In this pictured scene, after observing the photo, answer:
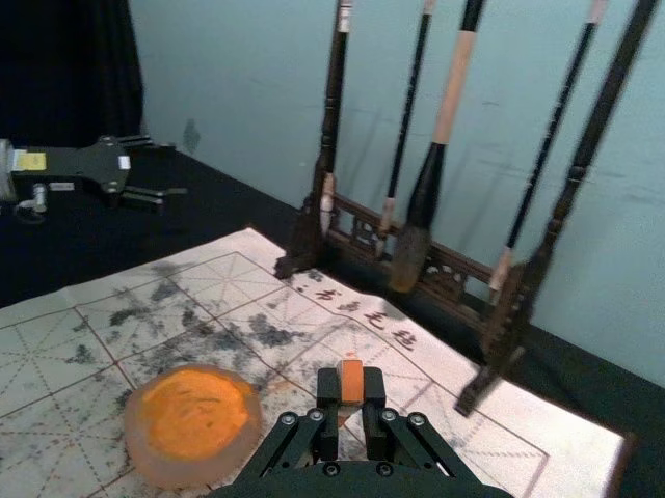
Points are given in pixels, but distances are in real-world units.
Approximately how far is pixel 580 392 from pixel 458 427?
132 mm

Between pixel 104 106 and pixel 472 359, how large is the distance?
89.5cm

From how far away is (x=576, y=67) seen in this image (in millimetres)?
249

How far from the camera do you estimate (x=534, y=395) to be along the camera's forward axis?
0.358 m

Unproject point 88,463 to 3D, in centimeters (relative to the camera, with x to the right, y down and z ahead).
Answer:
(-16.2, 14.5, 27.3)

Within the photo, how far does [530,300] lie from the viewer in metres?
0.318

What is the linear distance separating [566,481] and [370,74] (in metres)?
0.463

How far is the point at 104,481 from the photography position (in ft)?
0.864

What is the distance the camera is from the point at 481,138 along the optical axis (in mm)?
444

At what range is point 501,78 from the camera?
413 mm

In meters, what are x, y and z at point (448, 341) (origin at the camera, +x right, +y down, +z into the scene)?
(0.119, 0.093, 0.410)

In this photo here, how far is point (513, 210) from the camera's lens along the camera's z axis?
1.443ft

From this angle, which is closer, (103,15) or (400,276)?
(400,276)

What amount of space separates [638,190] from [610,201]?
0.023m

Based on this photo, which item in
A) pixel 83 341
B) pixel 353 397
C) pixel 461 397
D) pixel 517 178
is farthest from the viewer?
pixel 517 178

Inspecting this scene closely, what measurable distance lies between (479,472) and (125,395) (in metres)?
0.276

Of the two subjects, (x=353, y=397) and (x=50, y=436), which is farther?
(x=50, y=436)

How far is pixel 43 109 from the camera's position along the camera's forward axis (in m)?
0.842

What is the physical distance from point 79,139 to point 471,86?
865 mm

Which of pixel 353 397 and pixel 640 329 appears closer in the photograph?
pixel 353 397

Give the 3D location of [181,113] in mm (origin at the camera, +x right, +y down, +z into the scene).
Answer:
(-309, -283, 848)

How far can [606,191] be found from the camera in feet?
1.238

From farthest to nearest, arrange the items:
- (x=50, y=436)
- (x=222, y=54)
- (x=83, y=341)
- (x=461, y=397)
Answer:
(x=222, y=54) > (x=83, y=341) > (x=461, y=397) > (x=50, y=436)
